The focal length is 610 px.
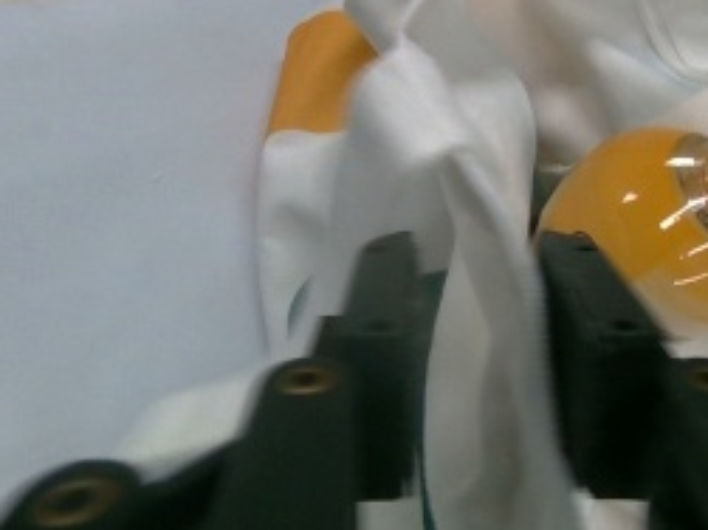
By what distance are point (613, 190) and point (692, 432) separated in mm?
96

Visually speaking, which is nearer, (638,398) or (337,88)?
(638,398)

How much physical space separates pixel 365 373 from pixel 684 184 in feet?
0.339

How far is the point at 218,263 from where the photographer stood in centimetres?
24.4

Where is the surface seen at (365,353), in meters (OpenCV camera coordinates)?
(0.002, 0.011, 0.077)

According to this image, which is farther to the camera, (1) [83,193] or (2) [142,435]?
(1) [83,193]

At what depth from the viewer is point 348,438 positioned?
0.063 meters

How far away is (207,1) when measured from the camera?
0.292 m

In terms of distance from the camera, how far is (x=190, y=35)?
0.281 m

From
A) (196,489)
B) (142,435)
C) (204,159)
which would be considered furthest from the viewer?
(204,159)

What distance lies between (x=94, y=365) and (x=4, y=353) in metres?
0.027

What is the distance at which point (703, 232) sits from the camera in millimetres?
137

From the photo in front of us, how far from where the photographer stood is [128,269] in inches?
9.16

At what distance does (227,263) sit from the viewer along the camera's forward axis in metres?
0.245

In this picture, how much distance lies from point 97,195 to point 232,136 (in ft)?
0.196

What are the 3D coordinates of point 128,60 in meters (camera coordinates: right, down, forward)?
(-0.094, -0.087, 0.266)

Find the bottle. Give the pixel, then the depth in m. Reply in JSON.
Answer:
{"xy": [667, 226], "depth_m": 0.139}

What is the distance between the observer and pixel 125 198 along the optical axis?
0.243m
